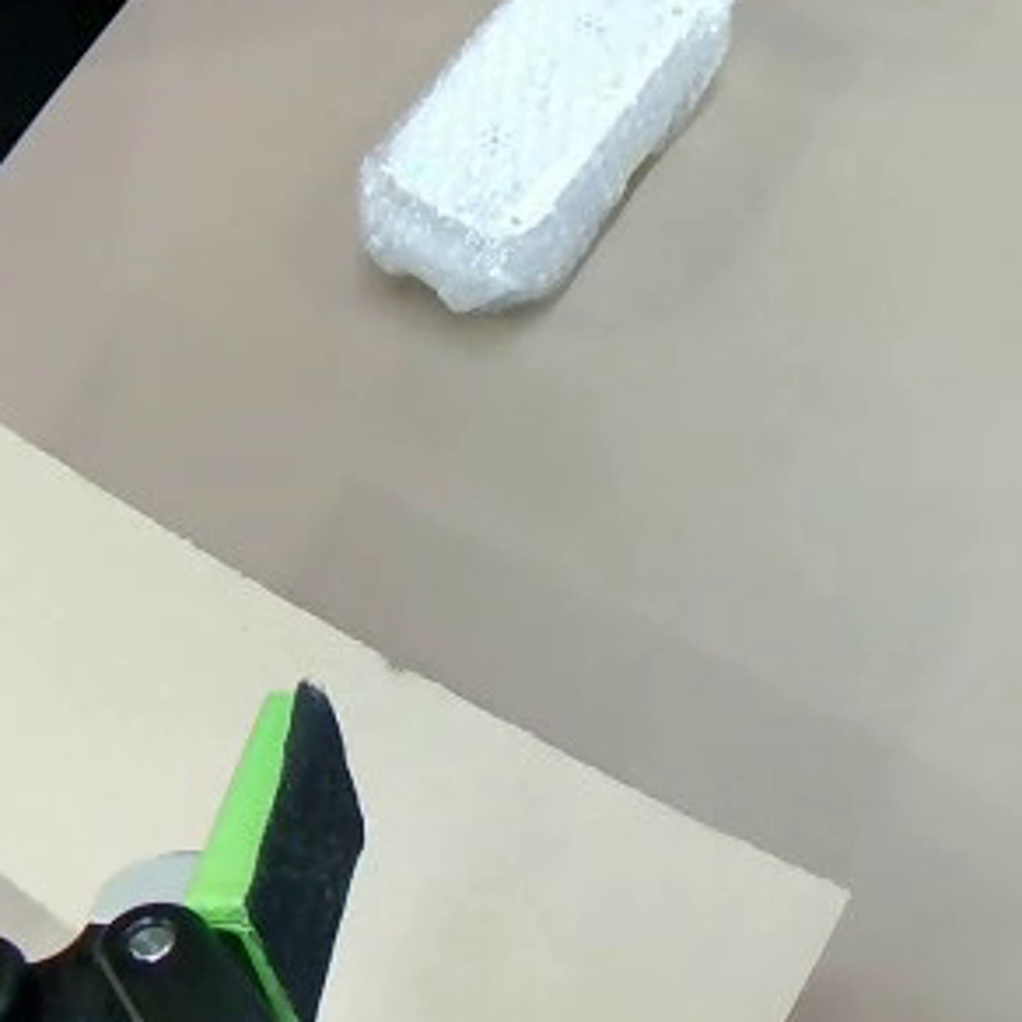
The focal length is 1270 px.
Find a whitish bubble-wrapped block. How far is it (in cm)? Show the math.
Location: (488, 194)
Edge pixels: (459, 56), (628, 181)
Apparent span = sqrt((628 - 459)^2 + (181 - 56)^2) = 210 px
True span ≈ 8.4 cm
Distance from the camera = focal length * true span / apparent span = 1270 * 8.4 / 210 = 50.8 cm
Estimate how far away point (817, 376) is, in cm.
48.8
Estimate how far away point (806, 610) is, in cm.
45.3
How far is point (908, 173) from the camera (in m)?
0.521
